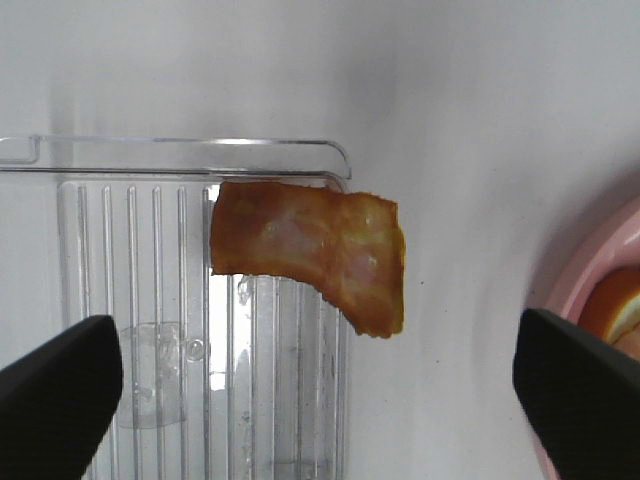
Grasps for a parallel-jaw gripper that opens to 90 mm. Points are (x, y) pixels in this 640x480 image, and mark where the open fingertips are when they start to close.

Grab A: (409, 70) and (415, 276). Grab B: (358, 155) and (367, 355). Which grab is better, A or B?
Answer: B

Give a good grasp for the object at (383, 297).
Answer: [[330, 147], [369, 364]]

